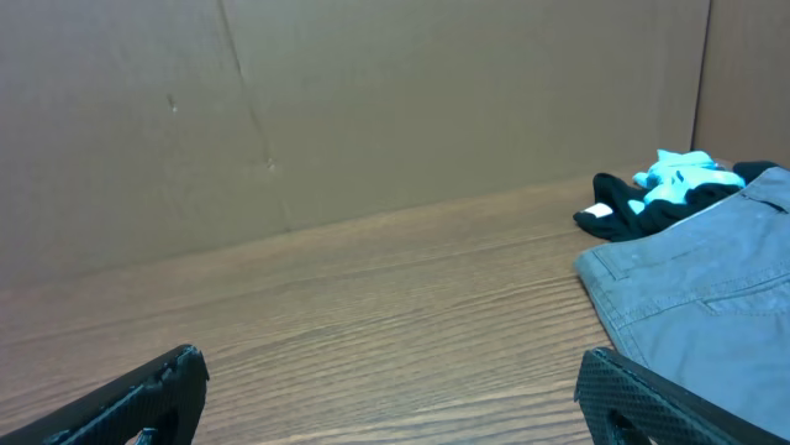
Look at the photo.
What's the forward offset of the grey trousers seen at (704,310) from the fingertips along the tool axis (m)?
0.174 m
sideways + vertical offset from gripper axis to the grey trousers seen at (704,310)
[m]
Right by 0.235 m / down by 0.115 m
